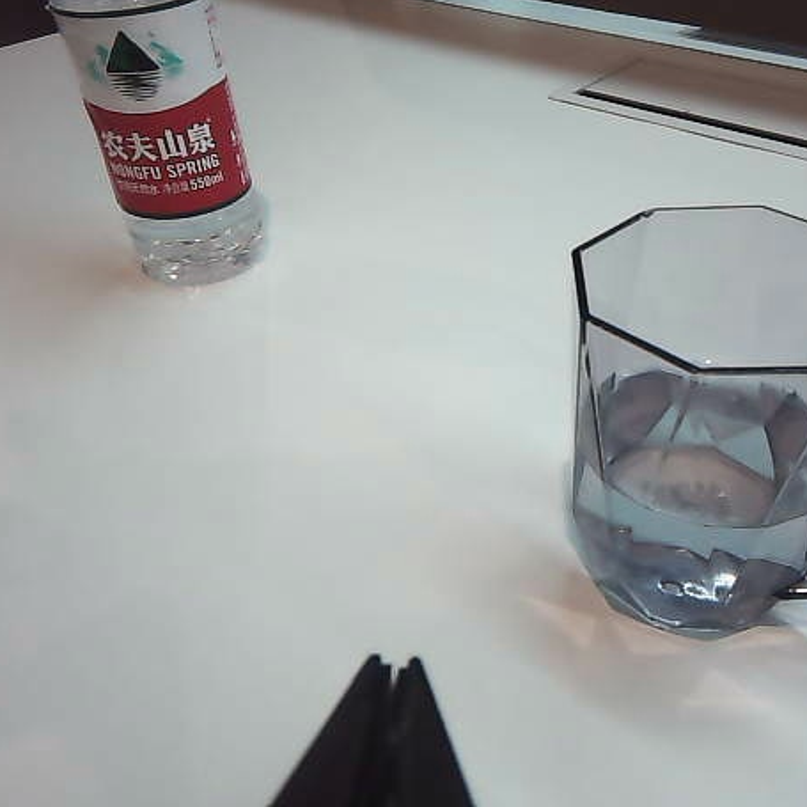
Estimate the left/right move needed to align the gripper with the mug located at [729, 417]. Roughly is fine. Right by 7 cm.
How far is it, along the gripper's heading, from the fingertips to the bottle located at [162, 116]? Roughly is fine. About 29 cm.
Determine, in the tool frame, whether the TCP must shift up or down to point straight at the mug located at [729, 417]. Down.
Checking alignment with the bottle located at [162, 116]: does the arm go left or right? Left.
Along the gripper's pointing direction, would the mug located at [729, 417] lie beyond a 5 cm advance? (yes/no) Yes.
